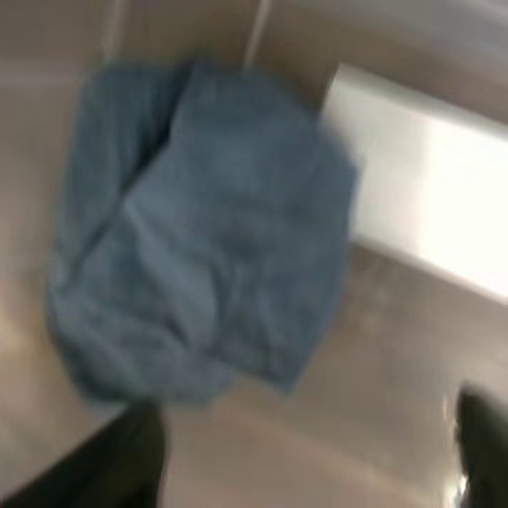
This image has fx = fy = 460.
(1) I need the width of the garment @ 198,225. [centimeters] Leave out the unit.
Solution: 14.4
